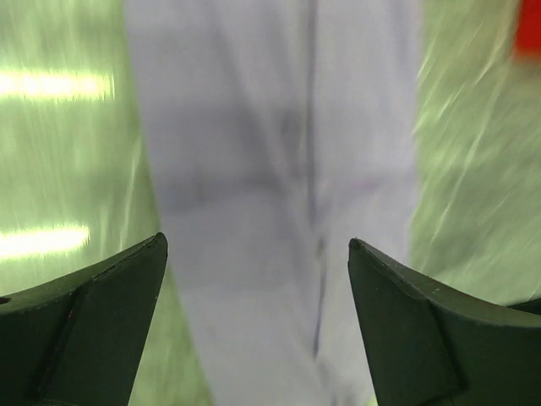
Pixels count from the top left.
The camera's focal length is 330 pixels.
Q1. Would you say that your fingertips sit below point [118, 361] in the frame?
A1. No.

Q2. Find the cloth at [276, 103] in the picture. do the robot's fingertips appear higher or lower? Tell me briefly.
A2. In the picture, the robot's fingertips appear lower than the cloth at [276, 103].

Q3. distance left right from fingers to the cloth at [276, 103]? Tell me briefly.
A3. Roughly 10 millimeters to the right for the cloth at [276, 103].

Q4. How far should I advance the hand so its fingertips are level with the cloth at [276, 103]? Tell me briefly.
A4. Something like 123 millimeters.

